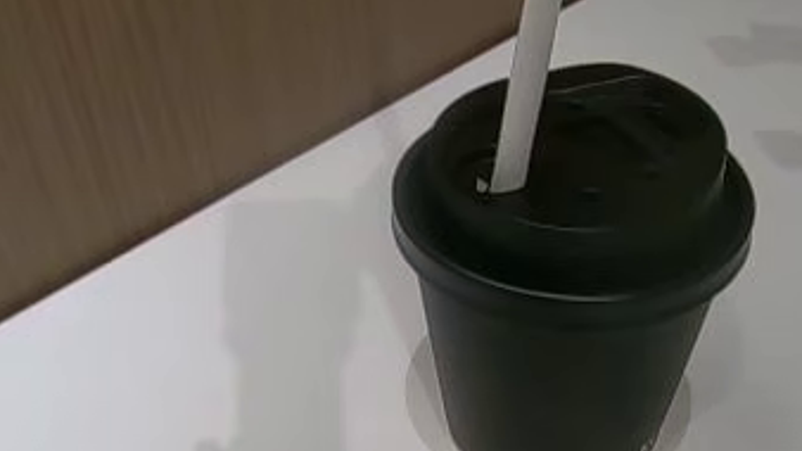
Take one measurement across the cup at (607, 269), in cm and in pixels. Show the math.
True size ~ 7.9 cm
Edges: (426, 322), (752, 227)
Size in the image = sqrt((752 - 426)**2 + (322 - 227)**2) = 340 px
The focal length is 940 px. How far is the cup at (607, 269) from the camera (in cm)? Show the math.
Distance from the camera = focal length * true size / size in the image = 940 * 7.9 / 340 = 21.8 cm
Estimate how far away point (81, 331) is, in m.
0.341
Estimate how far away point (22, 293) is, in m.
0.352
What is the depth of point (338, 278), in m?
0.361
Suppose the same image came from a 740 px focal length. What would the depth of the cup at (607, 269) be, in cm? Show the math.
Distance from the camera = focal length * true size / size in the image = 740 * 7.9 / 340 = 17.2 cm
